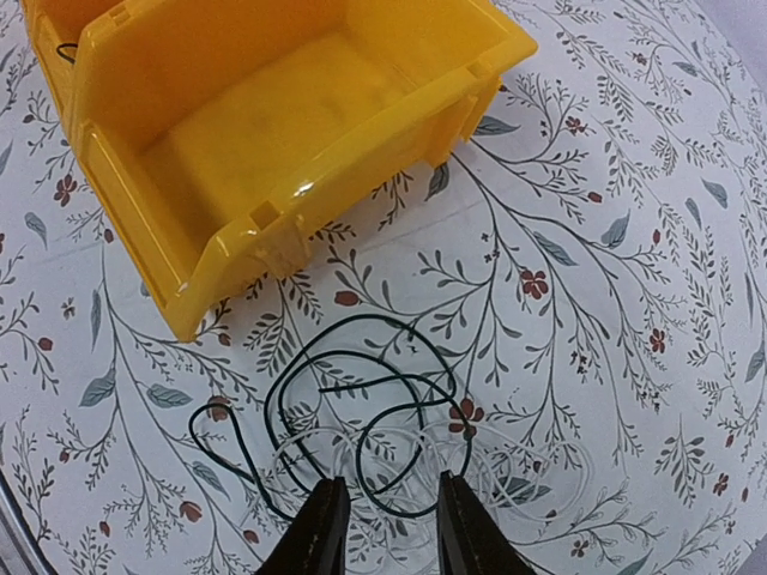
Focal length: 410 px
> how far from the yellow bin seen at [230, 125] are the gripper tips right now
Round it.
7 in
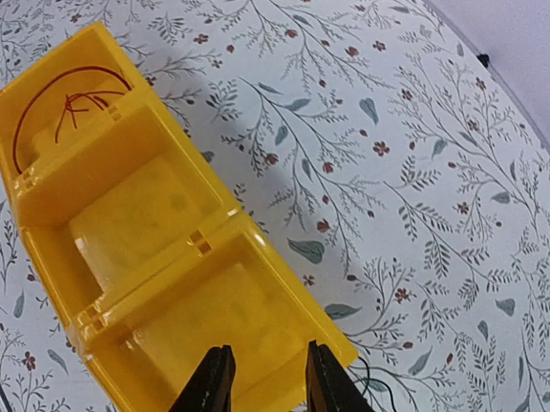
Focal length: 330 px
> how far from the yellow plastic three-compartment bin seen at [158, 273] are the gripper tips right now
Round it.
5 in
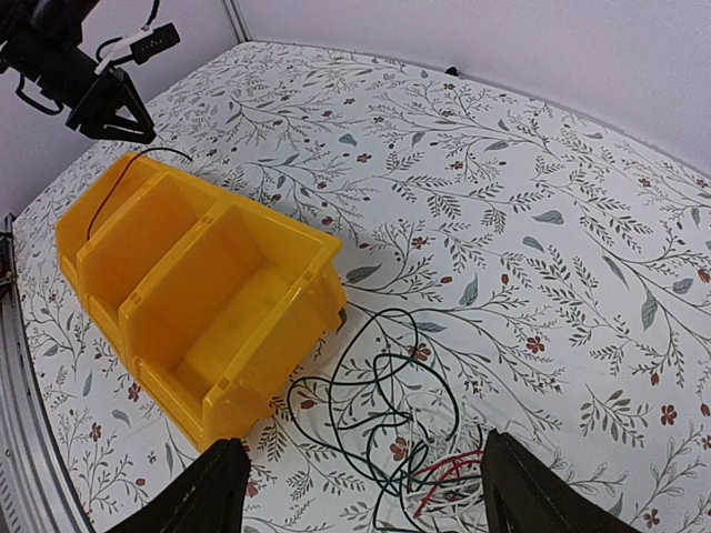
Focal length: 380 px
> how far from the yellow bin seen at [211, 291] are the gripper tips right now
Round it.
10 in
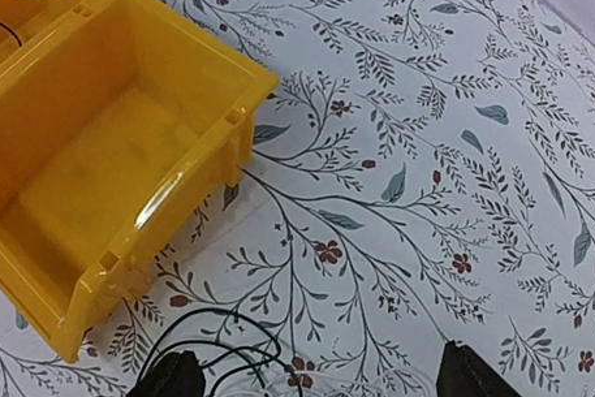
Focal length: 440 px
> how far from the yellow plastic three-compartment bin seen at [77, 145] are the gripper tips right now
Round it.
9 in
